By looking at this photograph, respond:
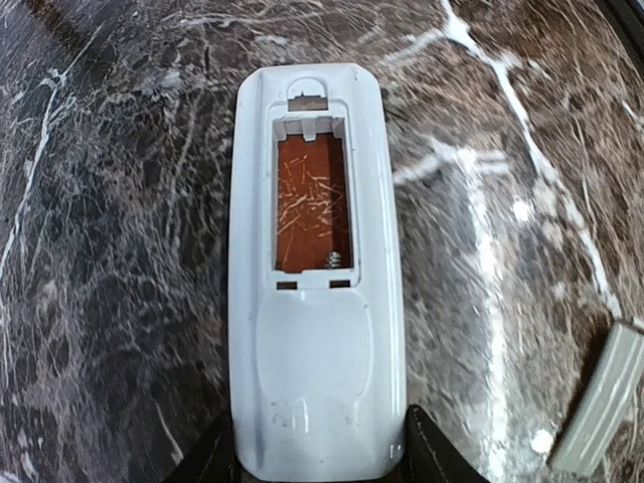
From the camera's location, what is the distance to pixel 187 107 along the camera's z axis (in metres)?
0.13

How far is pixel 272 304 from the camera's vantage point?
0.288ft

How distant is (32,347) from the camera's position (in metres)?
0.12

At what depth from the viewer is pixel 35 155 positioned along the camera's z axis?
14.1 centimetres

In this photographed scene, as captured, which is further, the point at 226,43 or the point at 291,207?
the point at 226,43

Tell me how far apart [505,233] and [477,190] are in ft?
0.06

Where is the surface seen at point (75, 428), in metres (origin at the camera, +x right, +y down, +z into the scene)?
(-0.099, 0.077, 0.106)

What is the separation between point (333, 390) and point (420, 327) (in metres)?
0.04

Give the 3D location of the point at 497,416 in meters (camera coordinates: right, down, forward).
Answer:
(0.060, 0.056, 0.092)

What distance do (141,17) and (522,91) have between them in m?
0.20

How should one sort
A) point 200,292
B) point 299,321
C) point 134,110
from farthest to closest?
point 134,110 → point 200,292 → point 299,321

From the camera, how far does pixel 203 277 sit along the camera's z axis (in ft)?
0.37

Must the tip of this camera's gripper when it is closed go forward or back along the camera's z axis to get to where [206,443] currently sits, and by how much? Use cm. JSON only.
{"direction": "back", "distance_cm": 2.0}

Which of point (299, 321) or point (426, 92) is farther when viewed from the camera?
point (426, 92)

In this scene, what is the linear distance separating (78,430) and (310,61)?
182 mm

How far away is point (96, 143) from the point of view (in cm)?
13.5

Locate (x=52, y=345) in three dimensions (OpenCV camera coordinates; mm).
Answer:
(-113, 44, 115)

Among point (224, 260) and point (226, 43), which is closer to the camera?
point (224, 260)

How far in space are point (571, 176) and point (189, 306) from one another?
150 millimetres

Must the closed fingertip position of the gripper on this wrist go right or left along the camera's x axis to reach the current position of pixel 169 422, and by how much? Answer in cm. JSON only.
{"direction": "left", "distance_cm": 5.3}

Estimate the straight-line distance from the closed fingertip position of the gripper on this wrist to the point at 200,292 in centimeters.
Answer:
5.9

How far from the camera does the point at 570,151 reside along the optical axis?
0.356 ft

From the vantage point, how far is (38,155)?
140mm

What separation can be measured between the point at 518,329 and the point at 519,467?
0.05m

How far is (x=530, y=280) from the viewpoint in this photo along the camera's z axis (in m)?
0.10

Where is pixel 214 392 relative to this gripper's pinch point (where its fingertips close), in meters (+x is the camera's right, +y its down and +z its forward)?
(-0.035, -0.004, 0.012)

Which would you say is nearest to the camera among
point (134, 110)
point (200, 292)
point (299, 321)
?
point (299, 321)
